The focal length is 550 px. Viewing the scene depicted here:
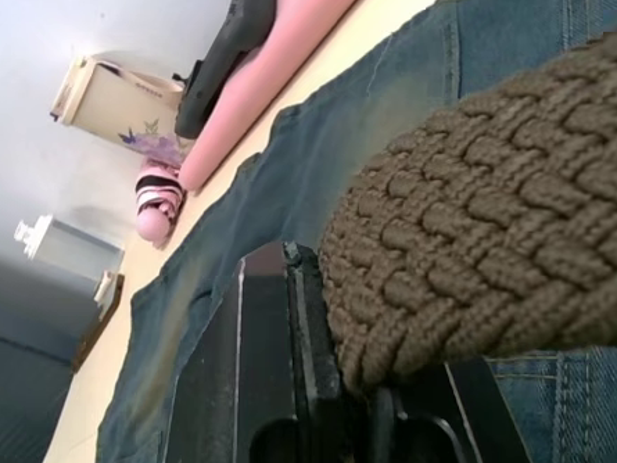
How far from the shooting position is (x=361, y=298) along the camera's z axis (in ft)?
0.202

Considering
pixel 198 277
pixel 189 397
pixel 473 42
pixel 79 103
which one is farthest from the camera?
pixel 79 103

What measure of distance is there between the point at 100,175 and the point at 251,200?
0.500 metres

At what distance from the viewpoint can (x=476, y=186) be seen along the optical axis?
0.194ft

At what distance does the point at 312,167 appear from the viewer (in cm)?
36.6

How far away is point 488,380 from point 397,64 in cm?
28.6

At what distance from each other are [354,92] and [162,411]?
0.288 m

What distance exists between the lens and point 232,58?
1.856 feet

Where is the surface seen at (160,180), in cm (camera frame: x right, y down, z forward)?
(-19.7, -6.7, 71.2)

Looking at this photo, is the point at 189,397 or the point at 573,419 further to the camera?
the point at 573,419

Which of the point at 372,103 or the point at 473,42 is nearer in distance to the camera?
the point at 473,42

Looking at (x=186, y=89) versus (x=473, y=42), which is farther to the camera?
(x=186, y=89)

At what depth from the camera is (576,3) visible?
0.679ft

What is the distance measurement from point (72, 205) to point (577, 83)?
0.942 meters

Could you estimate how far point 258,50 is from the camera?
53.2 cm

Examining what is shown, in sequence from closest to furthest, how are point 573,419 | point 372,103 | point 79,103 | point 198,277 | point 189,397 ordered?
point 189,397 < point 573,419 < point 372,103 < point 198,277 < point 79,103

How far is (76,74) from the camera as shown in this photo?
65.7cm

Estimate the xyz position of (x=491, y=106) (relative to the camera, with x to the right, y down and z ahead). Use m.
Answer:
(0.021, -0.014, 0.063)

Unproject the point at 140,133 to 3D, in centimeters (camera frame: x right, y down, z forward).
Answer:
(-21.9, -12.7, 69.8)

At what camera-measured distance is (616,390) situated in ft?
0.434

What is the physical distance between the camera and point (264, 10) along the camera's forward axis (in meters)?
0.513

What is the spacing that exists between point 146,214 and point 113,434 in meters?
0.277

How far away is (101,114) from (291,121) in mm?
351
